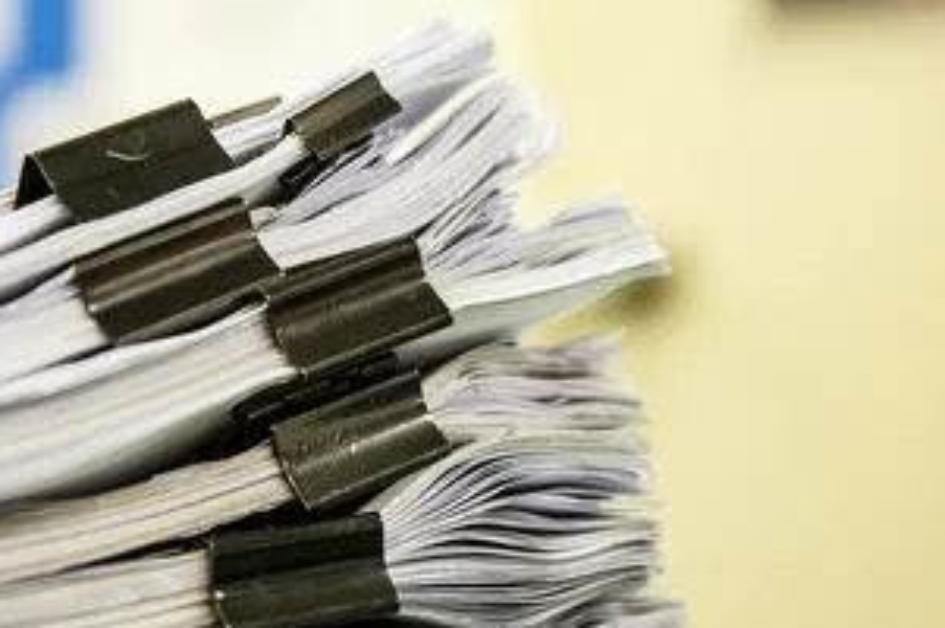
distance from camera to the black binder clip near (124, 164)? Report lengths in millimetres. Answer: around 638 millimetres
distance from camera to the surface at (221, 171)? Report lengths in millimetres. Answer: around 644 millimetres
distance from camera to the surface at (280, 500)? Report lengths in millimetres. Answer: around 614 millimetres
